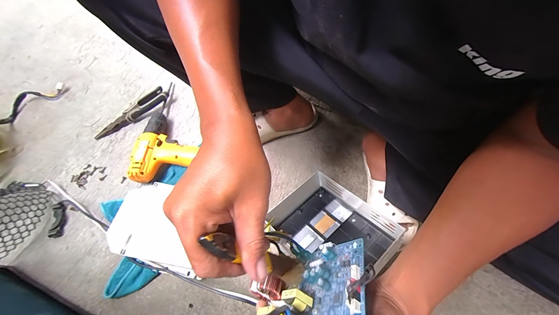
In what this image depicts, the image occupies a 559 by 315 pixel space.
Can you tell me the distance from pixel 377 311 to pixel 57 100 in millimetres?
1020

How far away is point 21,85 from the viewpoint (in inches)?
30.78

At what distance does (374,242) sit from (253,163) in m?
0.35

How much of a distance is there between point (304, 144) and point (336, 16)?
0.44m

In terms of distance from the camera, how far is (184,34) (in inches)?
9.29

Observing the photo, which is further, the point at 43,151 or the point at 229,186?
the point at 43,151

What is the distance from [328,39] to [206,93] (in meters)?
0.13

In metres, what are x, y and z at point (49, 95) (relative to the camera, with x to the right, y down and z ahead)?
(-0.744, -0.199, 0.788)

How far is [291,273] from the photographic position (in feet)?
0.94

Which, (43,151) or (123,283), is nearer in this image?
(123,283)

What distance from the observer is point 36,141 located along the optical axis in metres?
0.73

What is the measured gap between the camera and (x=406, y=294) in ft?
0.85

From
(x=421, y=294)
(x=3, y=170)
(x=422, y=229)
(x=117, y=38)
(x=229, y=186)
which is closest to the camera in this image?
(x=229, y=186)

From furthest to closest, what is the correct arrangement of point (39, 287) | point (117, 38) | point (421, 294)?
point (117, 38), point (39, 287), point (421, 294)

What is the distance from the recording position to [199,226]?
0.584 ft

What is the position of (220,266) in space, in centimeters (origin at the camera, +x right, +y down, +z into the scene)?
(-4.6, 8.5, 19.0)

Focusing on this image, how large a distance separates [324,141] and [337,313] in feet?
1.50

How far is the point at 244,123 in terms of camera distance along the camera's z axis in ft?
0.70

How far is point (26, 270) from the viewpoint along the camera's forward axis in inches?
18.83

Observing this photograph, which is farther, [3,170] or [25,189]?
[3,170]

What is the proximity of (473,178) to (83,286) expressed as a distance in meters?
0.67

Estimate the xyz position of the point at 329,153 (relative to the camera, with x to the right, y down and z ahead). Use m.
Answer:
(0.130, -0.010, 0.626)

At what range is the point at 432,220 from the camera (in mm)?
287
